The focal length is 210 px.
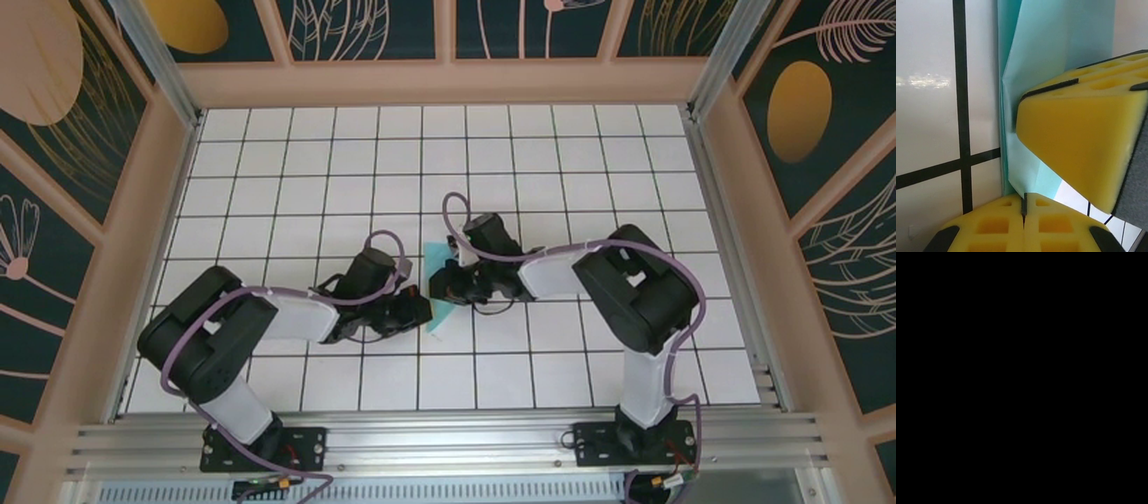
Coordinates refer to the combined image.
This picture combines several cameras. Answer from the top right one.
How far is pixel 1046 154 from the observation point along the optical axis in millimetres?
66

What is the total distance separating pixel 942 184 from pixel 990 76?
0.128 ft

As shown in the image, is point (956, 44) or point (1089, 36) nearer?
point (956, 44)

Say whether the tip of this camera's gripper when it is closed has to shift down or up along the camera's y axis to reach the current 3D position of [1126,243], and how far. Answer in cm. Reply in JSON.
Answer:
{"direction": "down", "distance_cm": 11.7}

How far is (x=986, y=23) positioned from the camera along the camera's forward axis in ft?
0.219

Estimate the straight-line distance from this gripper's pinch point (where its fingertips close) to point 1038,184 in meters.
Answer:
0.011

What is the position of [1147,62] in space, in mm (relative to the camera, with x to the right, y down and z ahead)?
(45, -23, 75)

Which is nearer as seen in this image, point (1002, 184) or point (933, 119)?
point (933, 119)

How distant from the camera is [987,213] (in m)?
0.072

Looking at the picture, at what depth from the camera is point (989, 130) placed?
2.98 inches

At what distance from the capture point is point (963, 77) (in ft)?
0.212

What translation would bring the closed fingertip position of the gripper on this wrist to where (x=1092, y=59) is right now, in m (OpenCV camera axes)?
(0.040, -0.073, 0.025)

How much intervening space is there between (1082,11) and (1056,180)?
86 mm

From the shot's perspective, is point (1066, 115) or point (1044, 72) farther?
point (1044, 72)

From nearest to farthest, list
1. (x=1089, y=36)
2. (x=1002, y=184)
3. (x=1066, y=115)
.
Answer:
(x=1066, y=115), (x=1002, y=184), (x=1089, y=36)

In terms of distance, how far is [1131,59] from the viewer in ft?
0.290

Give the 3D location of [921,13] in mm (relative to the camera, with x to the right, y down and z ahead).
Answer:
(-26, -29, 53)

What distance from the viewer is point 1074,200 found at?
5.30 inches

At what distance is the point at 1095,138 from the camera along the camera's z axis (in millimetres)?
54

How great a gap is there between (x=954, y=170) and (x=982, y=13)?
0.051 metres

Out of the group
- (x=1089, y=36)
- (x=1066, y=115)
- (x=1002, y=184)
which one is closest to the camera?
(x=1066, y=115)

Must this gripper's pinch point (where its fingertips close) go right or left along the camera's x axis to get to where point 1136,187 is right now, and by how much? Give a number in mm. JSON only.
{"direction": "right", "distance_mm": 29}

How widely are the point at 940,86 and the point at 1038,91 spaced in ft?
0.106

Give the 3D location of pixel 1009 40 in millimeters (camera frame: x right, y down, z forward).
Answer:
(-4, -31, 74)

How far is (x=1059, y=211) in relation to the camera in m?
0.073
